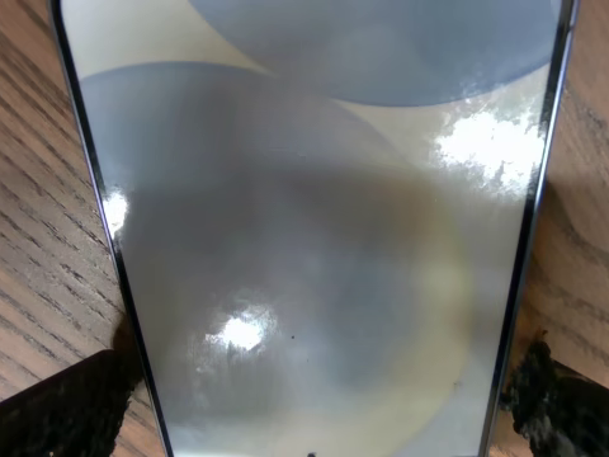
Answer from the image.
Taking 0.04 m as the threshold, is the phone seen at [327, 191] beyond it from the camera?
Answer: yes
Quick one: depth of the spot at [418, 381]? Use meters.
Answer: That's 0.082 m.
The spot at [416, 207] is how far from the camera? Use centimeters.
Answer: About 6.9 cm from the camera.
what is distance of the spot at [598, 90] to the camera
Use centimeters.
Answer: I'd estimate 6.6 cm.
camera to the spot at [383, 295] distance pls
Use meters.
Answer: It's roughly 0.076 m from the lens.
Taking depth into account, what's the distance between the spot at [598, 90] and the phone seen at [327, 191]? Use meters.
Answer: Estimated: 0.049 m.
